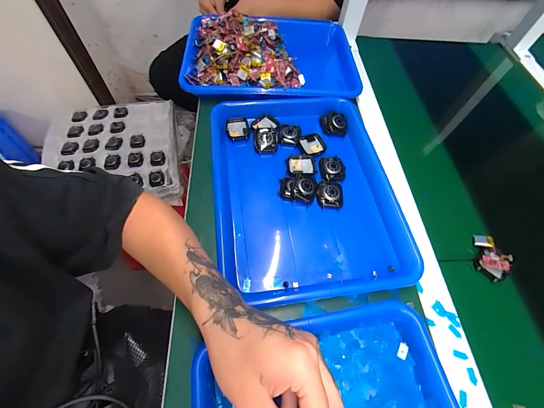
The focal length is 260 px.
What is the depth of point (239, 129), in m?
0.437
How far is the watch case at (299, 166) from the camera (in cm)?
41.0
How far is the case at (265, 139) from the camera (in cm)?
42.9
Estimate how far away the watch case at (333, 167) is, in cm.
41.1
